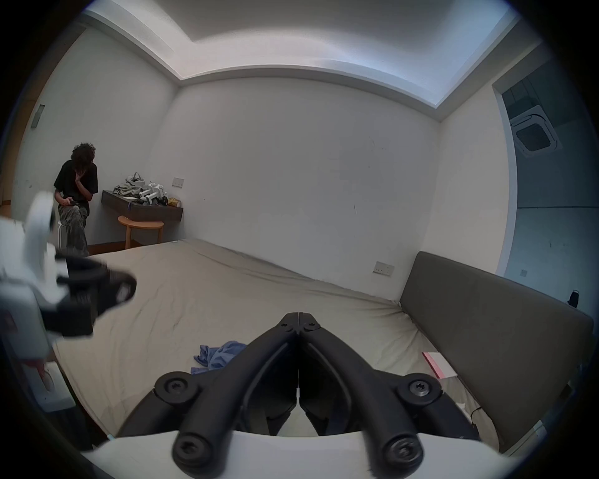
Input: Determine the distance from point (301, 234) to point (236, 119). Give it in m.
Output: 1.317 m
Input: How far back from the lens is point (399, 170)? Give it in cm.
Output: 129.6 cm
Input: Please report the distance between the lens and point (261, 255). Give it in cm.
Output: 151.1 cm
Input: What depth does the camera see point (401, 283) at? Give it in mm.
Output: 1366 mm
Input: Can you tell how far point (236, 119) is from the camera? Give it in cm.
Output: 142.8 cm
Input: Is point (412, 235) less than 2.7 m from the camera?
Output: Yes
